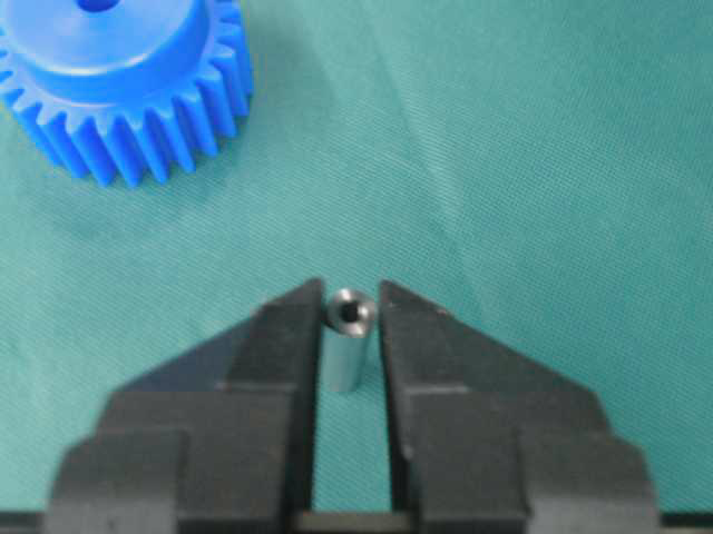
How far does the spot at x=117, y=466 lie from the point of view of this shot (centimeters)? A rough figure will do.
8 cm.
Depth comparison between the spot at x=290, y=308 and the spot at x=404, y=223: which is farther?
The spot at x=404, y=223.
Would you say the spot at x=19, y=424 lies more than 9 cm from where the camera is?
Yep.
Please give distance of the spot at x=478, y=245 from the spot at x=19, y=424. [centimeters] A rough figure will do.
14 cm.
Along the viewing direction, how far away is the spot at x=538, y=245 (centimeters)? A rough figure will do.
22 cm.
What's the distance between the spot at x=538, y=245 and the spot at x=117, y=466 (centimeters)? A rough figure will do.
17 cm.
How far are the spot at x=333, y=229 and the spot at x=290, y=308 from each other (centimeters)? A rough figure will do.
10 cm.
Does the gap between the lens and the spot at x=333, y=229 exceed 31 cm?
Nope.
